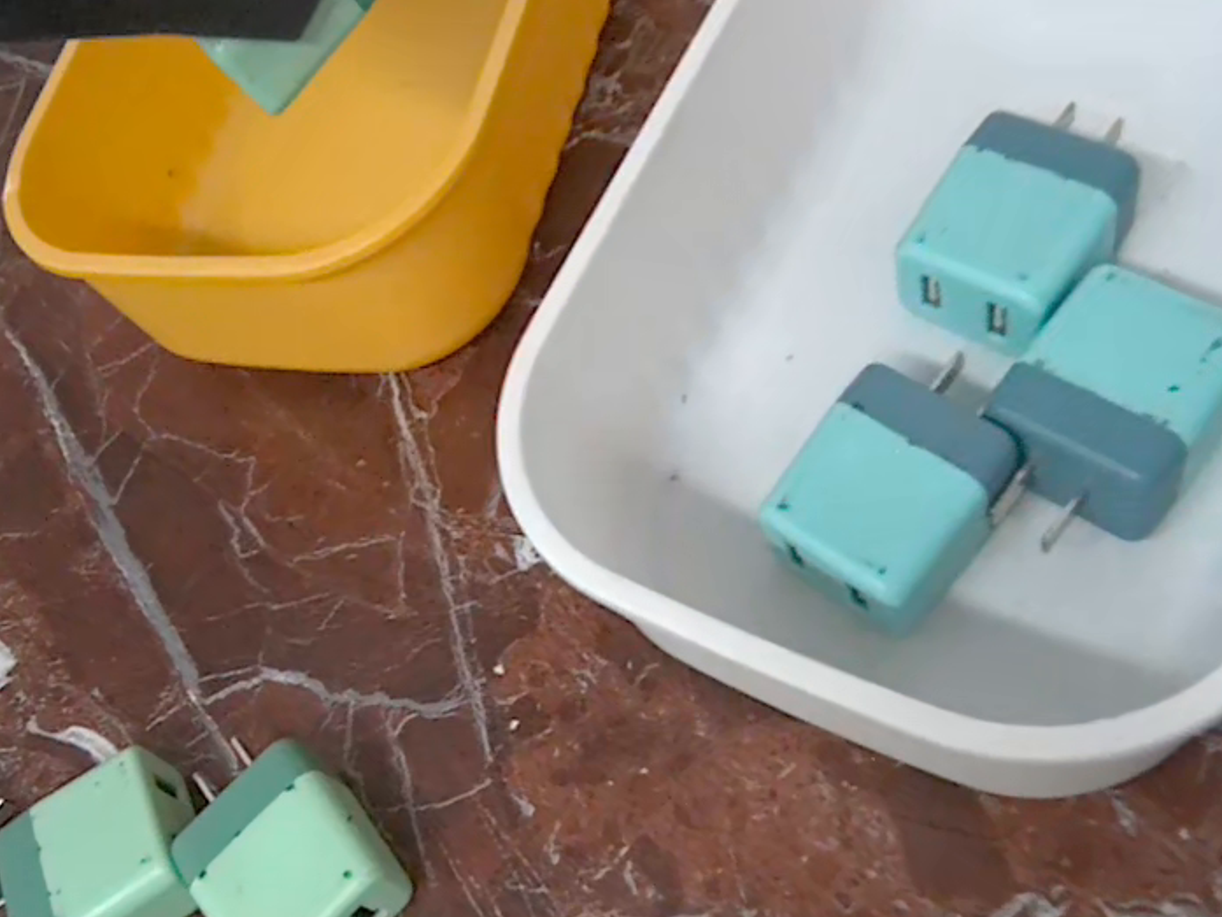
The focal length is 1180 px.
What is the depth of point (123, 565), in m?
0.37
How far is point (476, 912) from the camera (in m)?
0.29
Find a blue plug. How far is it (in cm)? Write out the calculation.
Position in the image: (1021, 220)
Endpoints: (947, 170), (1085, 269)
Size in the image = sqrt((1085 - 947)^2 + (269 - 170)^2) = 170 px
True size: about 4.1 cm
Distance = focal length * true size / size in the image = 1180 * 4.1 / 170 = 28.5 cm
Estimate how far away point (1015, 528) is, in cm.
28.1
